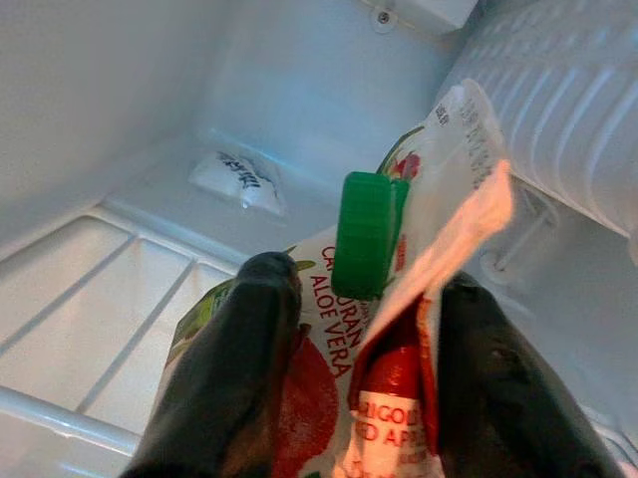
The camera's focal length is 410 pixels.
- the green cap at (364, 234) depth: 0.085 m
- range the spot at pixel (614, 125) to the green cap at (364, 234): 0.074 m
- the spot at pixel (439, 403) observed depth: 0.067 m
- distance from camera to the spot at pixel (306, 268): 0.101 m
